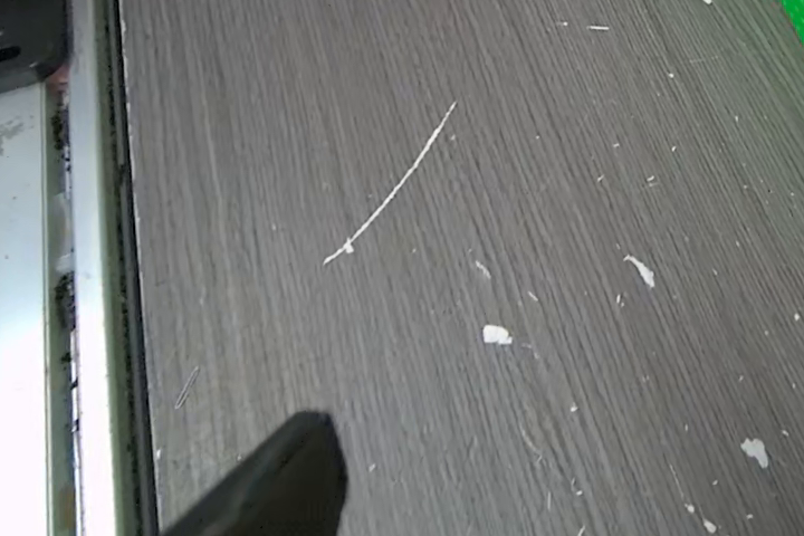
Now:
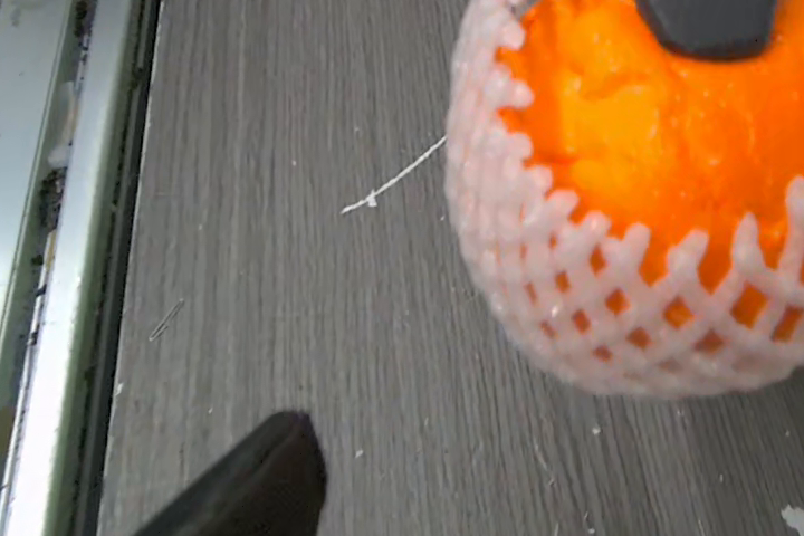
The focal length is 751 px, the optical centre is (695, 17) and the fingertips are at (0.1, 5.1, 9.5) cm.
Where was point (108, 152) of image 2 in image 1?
[108, 250]
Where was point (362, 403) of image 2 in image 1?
[367, 425]
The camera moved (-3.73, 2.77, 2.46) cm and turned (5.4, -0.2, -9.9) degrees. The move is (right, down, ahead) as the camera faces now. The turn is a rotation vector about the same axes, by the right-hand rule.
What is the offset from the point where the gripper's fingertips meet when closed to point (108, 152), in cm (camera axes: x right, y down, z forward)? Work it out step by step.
Same point in image 1: (108, 250)
Lens distortion: small, but non-square pixels can throw off triangulation
Depth ≈ 26.0 cm
Right of the camera ≈ -20.3 cm
Down from the camera ≈ 4.4 cm
Offset = (right, down, depth) - fingertips = (-20.3, 4.4, 26.0) - (0.1, 5.1, 9.5) = (-20.4, -0.7, 16.5) cm
Is that point where the fingertips would close? no
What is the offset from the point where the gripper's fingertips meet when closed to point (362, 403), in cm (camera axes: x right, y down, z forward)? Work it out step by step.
Same point in image 1: (367, 425)
Lens distortion: small, but non-square pixels can throw off triangulation
Depth ≈ 23.1 cm
Right of the camera ≈ -10.2 cm
Down from the camera ≈ 11.1 cm
Offset = (right, down, depth) - fingertips = (-10.2, 11.1, 23.1) - (0.1, 5.1, 9.5) = (-10.3, 6.0, 13.6) cm
Is that point where the fingertips would close? no
